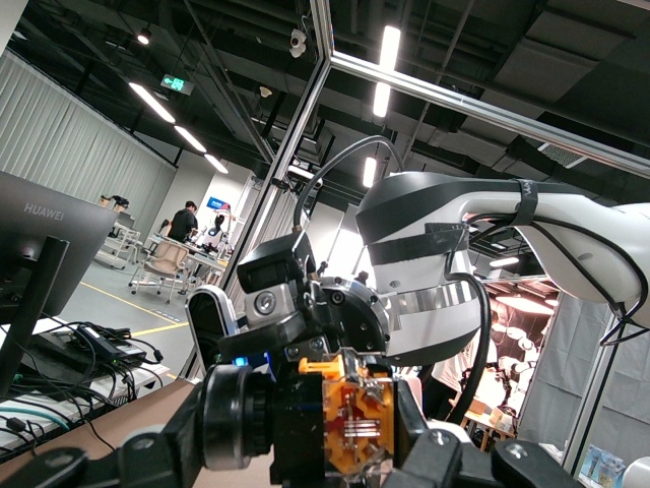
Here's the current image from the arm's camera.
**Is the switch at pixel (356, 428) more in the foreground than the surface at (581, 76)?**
yes

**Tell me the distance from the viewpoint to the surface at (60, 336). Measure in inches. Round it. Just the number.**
41

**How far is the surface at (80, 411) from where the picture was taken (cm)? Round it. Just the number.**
84

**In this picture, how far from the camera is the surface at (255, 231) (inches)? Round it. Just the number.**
50

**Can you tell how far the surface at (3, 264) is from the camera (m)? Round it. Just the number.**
0.78

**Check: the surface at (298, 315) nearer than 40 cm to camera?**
yes

